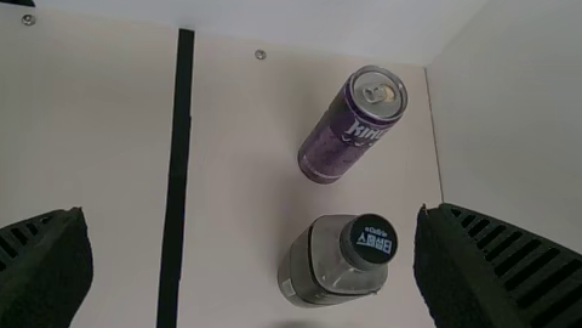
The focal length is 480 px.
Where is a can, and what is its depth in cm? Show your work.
Pixel: (353, 126)
Edge pixels: (330, 105), (371, 146)
Apparent size = √((371 − 330)² + (146 − 105)²) = 58 px
True size ≈ 5.4 cm
Depth = focal length × true size ÷ apparent size = 480 × 5.4 ÷ 58 = 44.7 cm
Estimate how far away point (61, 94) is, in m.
0.492
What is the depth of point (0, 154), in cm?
45.5
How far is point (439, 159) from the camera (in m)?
0.591
